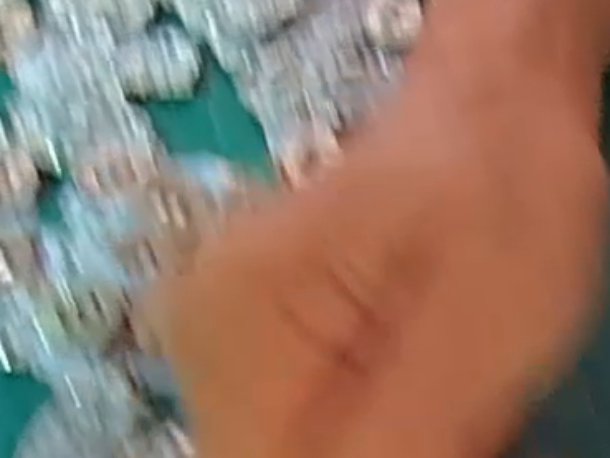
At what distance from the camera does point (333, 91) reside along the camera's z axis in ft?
0.929

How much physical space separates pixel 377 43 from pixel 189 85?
0.054 meters

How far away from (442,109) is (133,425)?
101 millimetres

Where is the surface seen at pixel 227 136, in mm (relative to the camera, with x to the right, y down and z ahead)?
(-21, -25, 283)

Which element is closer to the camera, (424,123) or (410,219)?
(410,219)

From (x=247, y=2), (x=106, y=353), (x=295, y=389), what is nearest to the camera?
(x=295, y=389)

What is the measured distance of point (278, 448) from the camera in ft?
0.513

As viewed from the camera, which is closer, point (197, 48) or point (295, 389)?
point (295, 389)

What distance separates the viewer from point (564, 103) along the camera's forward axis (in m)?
0.191

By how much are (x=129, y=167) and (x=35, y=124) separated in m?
0.030

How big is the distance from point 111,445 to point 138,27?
126mm

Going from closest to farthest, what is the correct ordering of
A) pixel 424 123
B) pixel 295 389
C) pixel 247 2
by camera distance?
pixel 295 389 < pixel 424 123 < pixel 247 2

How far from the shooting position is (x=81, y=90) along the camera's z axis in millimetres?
287

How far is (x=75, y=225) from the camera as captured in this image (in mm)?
265

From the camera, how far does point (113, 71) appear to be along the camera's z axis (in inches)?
11.47

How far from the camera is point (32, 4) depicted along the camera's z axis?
306mm

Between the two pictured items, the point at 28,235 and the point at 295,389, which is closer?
the point at 295,389

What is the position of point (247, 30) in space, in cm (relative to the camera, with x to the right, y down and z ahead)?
(-1.6, -5.6, 29.4)

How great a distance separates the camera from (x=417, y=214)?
6.51 inches

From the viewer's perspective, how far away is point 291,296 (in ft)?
0.524

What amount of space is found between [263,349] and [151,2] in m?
0.175

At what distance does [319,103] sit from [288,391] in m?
0.137

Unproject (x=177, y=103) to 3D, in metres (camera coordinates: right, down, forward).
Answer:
(-0.035, -0.035, 0.290)
